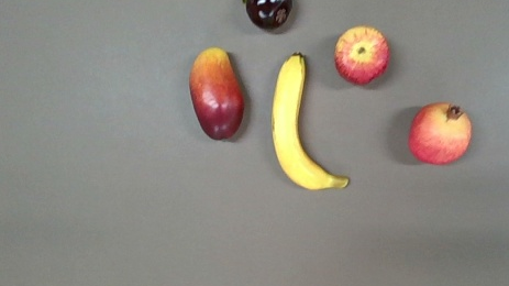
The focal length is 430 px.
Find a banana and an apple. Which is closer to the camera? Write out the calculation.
Banana: pixel (297, 164), depth ~ 57.0 cm
Apple: pixel (442, 129), depth ~ 51.5 cm
Compare the depths: 51.5 < 57.0
Closer: apple
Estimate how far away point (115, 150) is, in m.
0.628
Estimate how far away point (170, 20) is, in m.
0.595
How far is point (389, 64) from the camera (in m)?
0.580
